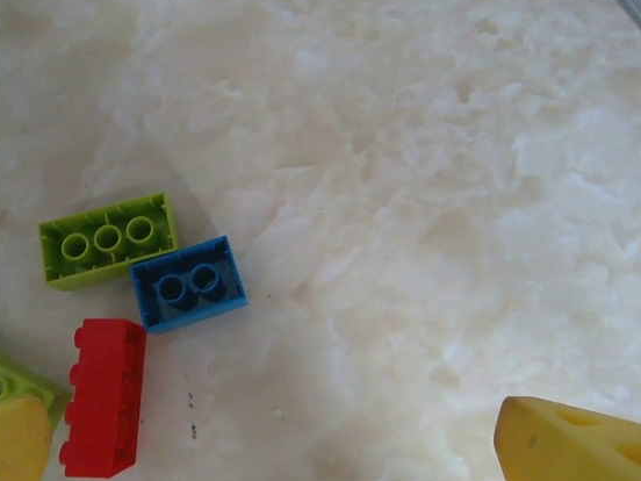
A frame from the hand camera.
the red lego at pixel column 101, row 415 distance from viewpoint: 187 mm
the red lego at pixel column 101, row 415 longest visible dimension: 63 mm
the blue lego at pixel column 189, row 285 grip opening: 33 mm
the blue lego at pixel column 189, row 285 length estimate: 47 mm
